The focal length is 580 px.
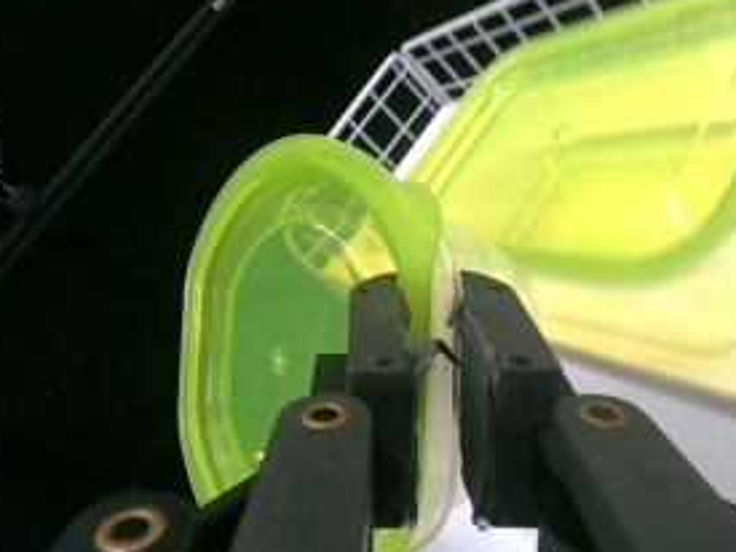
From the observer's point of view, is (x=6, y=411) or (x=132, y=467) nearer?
(x=6, y=411)

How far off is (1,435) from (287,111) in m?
0.835

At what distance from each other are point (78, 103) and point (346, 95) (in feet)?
1.737

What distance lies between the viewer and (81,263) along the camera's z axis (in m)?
1.092

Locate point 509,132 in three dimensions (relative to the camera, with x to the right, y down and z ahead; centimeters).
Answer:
(5.5, -5.5, 22.4)

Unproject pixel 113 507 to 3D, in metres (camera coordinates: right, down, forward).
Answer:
(-0.026, 0.024, 0.060)

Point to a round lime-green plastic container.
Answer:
(279, 341)

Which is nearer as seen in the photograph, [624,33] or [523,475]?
[523,475]

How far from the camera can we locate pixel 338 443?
0.228 ft

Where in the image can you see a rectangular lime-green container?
(638, 140)

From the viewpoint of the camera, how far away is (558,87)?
0.217 meters

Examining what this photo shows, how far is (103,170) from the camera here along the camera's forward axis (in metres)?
1.080

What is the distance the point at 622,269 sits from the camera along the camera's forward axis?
12.9 centimetres

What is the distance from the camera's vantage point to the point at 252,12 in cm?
116.1

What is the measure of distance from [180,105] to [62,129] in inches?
8.34

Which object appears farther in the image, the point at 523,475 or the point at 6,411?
the point at 6,411

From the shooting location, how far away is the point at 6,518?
1.108m

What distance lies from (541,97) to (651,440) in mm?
180

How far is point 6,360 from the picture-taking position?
106.4 centimetres
